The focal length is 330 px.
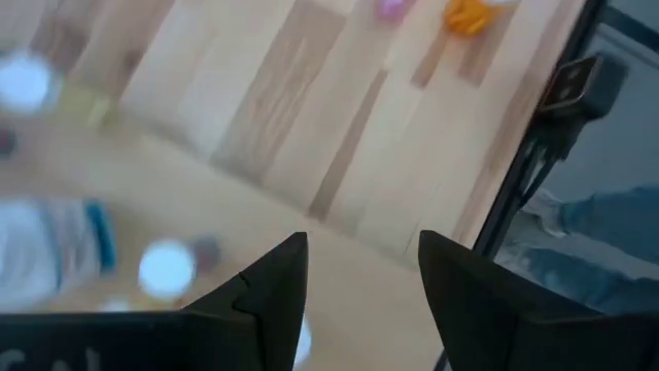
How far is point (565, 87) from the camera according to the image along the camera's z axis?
26.7 centimetres

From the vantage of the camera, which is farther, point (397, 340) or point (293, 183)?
point (293, 183)

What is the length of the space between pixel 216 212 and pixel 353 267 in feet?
0.33

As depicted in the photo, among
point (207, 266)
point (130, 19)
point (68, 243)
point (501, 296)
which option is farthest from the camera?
point (130, 19)

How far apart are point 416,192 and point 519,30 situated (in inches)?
6.92

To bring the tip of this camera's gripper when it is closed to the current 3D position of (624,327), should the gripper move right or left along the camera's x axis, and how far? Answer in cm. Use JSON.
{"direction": "right", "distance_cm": 2.4}

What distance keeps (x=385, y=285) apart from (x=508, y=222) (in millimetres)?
134

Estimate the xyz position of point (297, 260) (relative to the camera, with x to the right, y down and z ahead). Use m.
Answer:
(-0.009, 0.018, 0.085)

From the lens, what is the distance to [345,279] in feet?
0.76

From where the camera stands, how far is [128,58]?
10.64 inches

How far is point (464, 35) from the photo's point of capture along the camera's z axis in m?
0.29

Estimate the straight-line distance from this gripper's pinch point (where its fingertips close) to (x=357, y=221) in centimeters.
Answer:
17.1

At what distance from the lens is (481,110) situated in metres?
0.29

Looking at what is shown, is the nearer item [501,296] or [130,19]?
[501,296]

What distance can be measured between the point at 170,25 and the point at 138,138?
11.3cm

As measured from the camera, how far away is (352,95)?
284 millimetres

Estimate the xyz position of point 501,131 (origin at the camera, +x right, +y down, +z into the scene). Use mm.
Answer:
(150, -51, 294)

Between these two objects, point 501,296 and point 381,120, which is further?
point 381,120

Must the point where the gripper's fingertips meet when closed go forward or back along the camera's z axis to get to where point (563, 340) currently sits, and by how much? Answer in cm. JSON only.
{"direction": "back", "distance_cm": 6.1}

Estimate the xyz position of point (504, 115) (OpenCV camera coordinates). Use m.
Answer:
(0.152, -0.065, 0.294)

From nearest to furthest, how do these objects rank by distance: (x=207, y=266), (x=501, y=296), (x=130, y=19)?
(x=501, y=296), (x=207, y=266), (x=130, y=19)

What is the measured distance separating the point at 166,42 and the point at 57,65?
0.286 ft

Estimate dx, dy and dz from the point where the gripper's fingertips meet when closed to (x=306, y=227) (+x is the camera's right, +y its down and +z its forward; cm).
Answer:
(-2.9, 0.8, 12.3)

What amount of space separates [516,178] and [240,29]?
10.65 inches

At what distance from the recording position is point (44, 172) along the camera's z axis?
21.9 cm

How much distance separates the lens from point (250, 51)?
27.9 cm

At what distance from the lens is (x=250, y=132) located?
0.906ft
